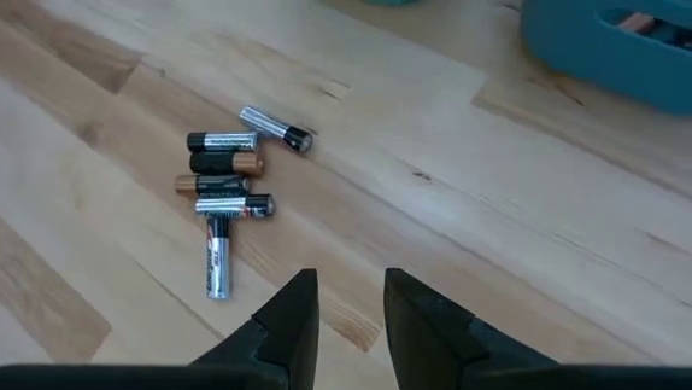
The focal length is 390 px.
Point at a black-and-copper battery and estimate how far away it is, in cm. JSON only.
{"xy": [211, 163], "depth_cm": 25.2}
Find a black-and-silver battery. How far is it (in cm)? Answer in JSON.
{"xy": [273, 128], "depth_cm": 24.6}
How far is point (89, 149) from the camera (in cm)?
29.9
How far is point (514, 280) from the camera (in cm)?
20.4
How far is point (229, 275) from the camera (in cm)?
24.5
